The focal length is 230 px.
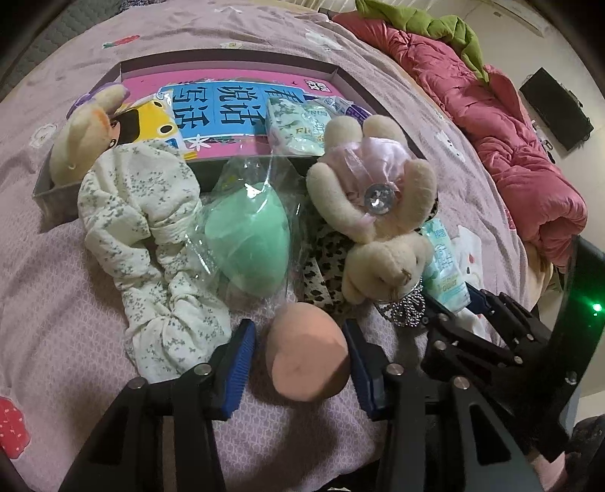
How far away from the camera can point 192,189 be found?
9.1 cm

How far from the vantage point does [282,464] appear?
91 mm

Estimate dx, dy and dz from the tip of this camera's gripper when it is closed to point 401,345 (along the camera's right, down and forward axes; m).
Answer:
(0.070, 0.021, 0.012)

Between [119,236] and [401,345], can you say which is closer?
[119,236]

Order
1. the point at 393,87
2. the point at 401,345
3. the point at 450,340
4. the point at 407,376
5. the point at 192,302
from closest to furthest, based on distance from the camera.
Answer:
the point at 407,376, the point at 192,302, the point at 450,340, the point at 401,345, the point at 393,87

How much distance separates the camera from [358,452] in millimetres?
107

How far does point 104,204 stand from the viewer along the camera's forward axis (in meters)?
0.06

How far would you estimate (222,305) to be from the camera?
105 millimetres

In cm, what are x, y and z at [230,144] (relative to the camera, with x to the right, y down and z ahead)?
(-5.1, -8.7, 14.7)

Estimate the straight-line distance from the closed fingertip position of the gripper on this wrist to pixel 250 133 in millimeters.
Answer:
145

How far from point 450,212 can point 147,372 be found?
12.03 inches

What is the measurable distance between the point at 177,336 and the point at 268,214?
6.3cm

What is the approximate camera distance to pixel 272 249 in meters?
0.10

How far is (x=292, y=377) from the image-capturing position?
3.50 inches

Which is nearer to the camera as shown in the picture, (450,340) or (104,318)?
(104,318)

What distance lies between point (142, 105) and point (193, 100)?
0.06 meters

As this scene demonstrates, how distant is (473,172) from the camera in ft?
1.09

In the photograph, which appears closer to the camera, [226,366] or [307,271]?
[226,366]

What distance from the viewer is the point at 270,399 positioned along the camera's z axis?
10.4 centimetres

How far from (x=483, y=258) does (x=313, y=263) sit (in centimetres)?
24.8

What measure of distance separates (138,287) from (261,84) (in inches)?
9.55

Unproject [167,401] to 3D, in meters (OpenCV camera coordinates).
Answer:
(-0.045, 0.047, 0.060)

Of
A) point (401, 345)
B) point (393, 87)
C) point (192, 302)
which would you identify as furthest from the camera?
point (393, 87)

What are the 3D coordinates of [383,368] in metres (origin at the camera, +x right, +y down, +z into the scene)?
(0.031, 0.038, 0.075)

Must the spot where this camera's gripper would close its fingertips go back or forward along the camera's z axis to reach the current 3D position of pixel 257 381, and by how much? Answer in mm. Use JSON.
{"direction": "back", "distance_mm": 24}

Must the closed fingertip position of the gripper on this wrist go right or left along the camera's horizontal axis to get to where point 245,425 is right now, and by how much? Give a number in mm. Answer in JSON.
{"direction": "left", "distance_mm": 27}

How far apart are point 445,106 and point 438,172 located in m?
0.55
